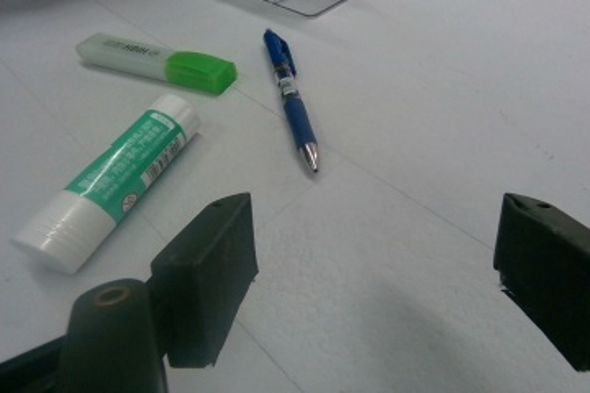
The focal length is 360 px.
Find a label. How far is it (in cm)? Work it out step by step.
Pixel: (118, 176)
Opposite edges: (94, 203), (169, 119)
Apparent size = sqrt((169 - 94)^2 + (203 - 119)^2) = 113 px
Real size: about 5.4 cm
Distance = focal length * real size / apparent size = 360 * 5.4 / 113 = 17.2 cm
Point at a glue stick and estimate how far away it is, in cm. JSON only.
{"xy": [68, 230], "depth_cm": 14.1}
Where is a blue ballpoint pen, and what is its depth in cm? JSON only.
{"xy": [277, 46], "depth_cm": 24.8}
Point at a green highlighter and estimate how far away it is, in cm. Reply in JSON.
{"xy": [192, 69], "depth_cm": 22.3}
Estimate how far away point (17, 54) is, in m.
0.27
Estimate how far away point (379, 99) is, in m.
0.22
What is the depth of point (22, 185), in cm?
18.6
